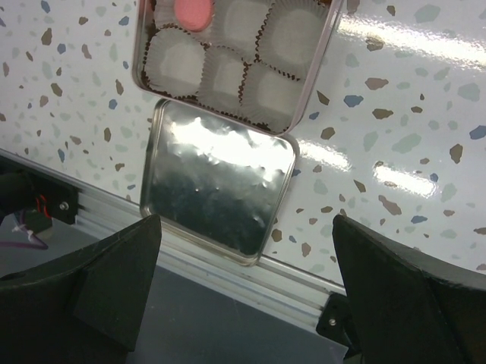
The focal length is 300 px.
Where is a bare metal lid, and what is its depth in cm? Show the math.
Pixel: (220, 183)
Endpoints: (147, 161), (278, 206)
Span in pixels = sqrt((278 - 147)**2 + (206 - 161)**2) = 139 px
Physical span ~ 18.8 cm
Distance from the camera = focal length * physical span / span in pixels = 300 * 18.8 / 139 = 40.6 cm
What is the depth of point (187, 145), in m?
0.383
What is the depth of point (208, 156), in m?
0.379
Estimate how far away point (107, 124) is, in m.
0.414
